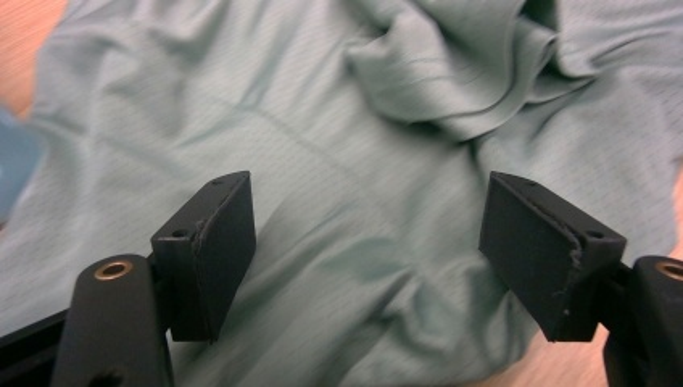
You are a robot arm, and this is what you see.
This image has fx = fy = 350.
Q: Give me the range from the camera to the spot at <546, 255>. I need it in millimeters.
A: About 71 mm.
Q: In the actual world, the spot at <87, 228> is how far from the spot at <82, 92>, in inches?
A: About 2.2 in.
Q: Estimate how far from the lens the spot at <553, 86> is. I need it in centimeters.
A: About 12.3 cm.
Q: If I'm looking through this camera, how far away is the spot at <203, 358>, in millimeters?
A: About 87 mm.
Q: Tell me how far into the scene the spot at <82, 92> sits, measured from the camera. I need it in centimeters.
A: About 12.6 cm.
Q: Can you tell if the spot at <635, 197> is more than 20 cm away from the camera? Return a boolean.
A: False
